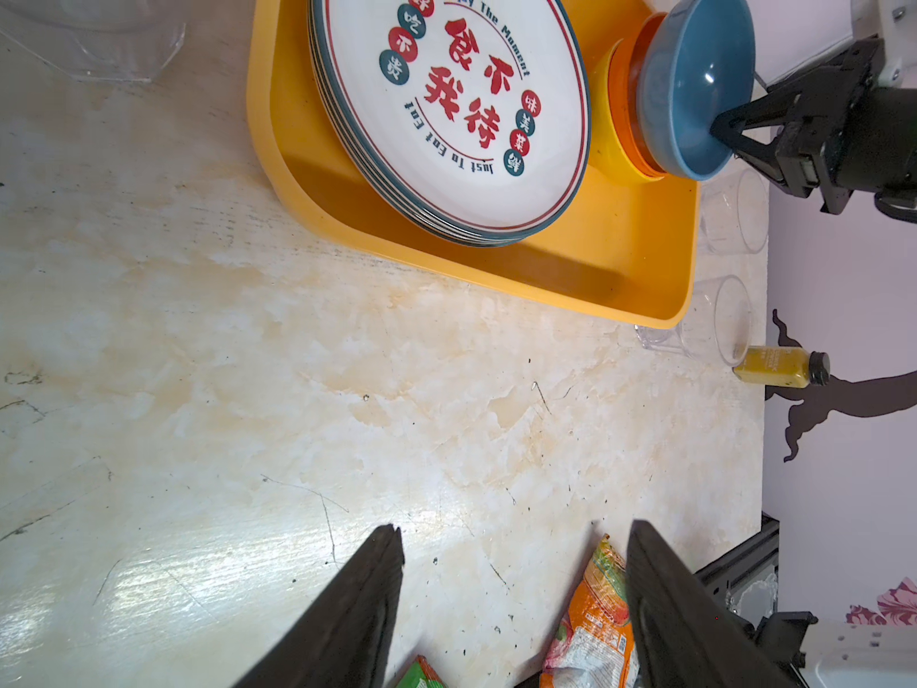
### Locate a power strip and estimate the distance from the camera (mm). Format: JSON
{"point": null, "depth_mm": null}

### You're looking through the wrist camera. How would you move to aim straight at the yellow bowl at 608,161, in mm? Format: JSON Use signs: + is right and down.
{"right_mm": 89, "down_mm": -60}

